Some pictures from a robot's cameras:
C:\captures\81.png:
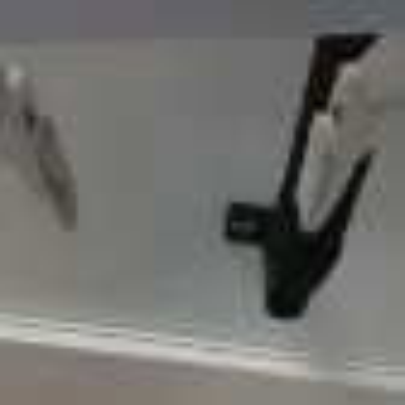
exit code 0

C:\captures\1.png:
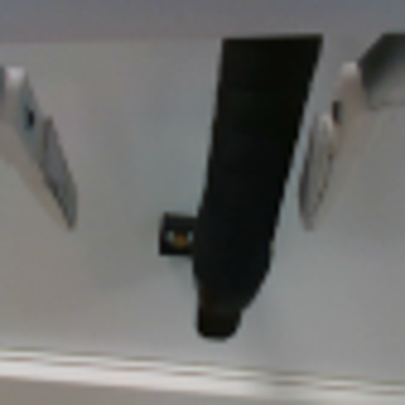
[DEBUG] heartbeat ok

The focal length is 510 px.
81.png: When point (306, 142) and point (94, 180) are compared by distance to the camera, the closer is point (306, 142).
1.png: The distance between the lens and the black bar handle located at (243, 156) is 160mm.
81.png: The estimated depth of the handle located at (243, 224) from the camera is 274mm.
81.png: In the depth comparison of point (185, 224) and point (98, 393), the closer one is point (185, 224).
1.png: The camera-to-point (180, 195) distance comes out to 252mm.
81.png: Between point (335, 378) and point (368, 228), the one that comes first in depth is point (368, 228).
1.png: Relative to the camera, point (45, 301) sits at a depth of 286mm.
